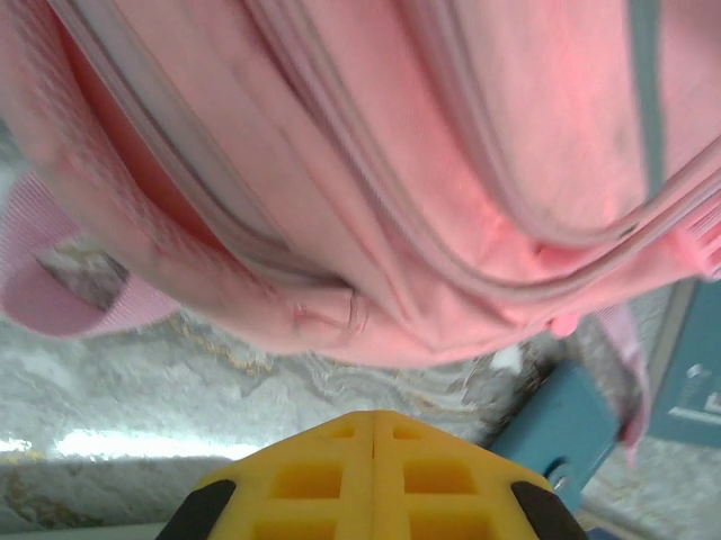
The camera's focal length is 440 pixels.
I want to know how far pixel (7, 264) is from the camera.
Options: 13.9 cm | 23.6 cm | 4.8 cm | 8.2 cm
13.9 cm
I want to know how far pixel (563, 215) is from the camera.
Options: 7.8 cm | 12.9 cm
12.9 cm
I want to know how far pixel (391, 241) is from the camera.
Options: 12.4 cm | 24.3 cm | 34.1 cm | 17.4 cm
12.4 cm
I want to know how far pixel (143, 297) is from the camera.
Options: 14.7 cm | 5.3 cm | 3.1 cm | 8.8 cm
14.7 cm
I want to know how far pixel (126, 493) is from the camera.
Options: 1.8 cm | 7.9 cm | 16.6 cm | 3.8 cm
16.6 cm
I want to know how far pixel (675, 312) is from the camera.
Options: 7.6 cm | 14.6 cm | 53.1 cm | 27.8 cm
27.8 cm
